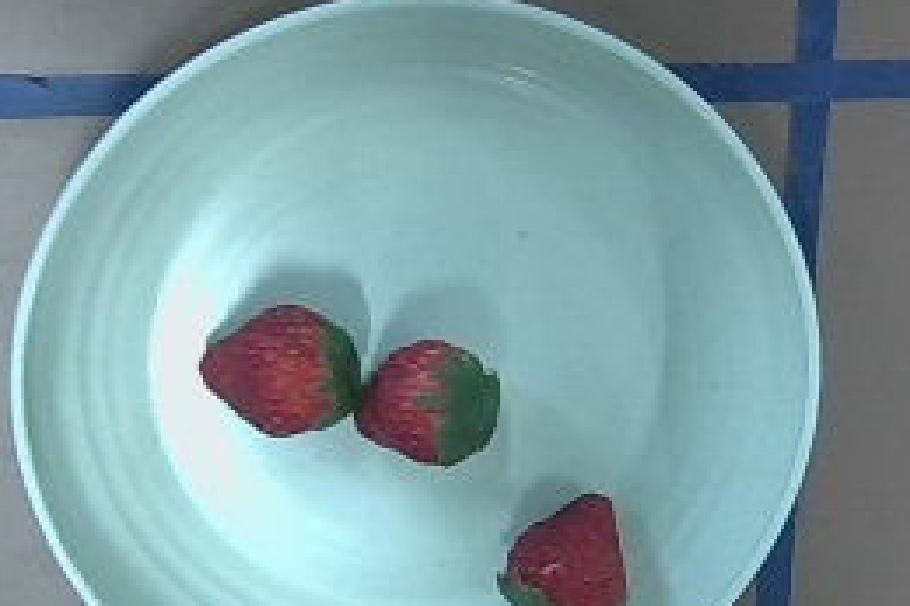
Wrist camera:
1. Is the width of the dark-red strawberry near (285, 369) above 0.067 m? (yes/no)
No
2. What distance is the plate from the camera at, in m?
Approximately 0.401 m
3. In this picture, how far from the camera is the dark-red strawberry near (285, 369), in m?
Approximately 0.383 m
